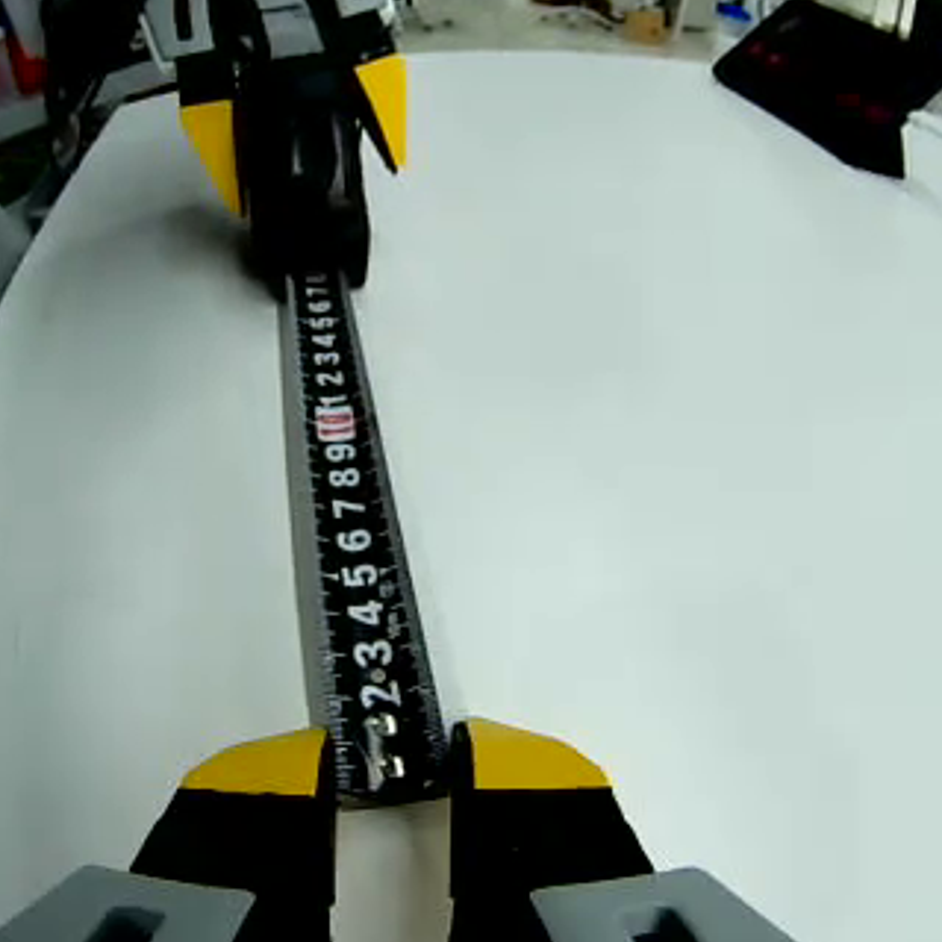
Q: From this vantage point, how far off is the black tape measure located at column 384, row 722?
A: 4.6 inches
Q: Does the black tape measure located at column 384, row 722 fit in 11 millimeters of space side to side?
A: No
